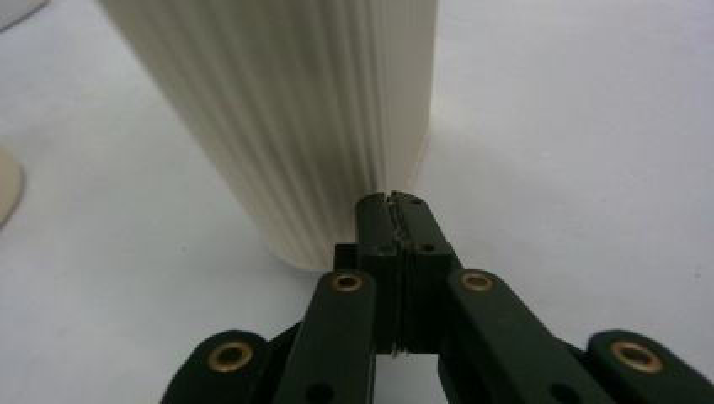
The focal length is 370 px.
In camera coordinates, the spot at (341,307) has a depth of 6.3 cm.
The spot at (514,350) sits 5.3 cm from the camera.
The segment joining the spot at (713,122) and the spot at (514,350) has a length of 16.7 cm.
The range offset of the spot at (590,83) beyond the spot at (500,197) is 2.7 cm.
From the camera's viewpoint, the closer of the spot at (83,175) and the spot at (713,122) is the spot at (713,122).
The estimated depth of the spot at (660,103) from the camera is 15.9 cm.
A straight line from the spot at (500,197) to the spot at (83,175) would be 19.2 cm long.
